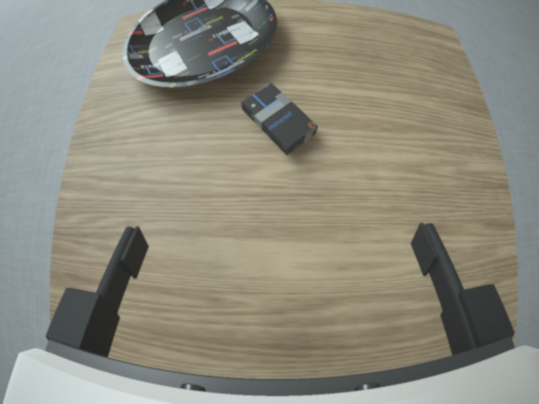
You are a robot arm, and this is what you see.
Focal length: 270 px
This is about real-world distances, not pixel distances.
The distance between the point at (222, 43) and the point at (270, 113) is 95 millimeters.
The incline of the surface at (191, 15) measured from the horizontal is 0°.
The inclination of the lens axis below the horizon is 76°.
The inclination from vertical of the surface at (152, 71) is 58°.
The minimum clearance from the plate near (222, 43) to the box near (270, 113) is 23 millimeters.
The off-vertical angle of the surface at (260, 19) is 56°.
